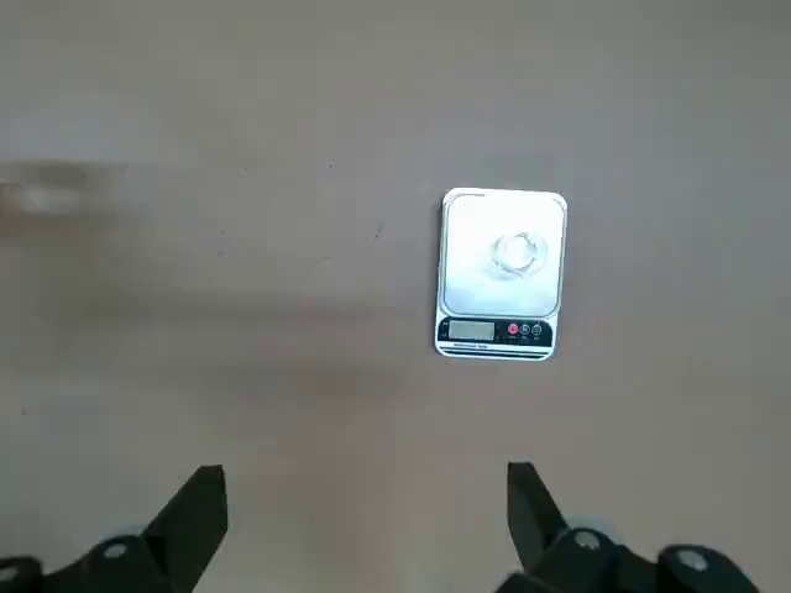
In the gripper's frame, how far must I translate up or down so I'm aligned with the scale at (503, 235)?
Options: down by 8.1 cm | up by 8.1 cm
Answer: up by 8.1 cm
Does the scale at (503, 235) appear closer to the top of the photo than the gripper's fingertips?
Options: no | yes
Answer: yes
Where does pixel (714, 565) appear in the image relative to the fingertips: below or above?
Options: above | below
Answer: below
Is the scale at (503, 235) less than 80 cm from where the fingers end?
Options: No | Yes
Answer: Yes
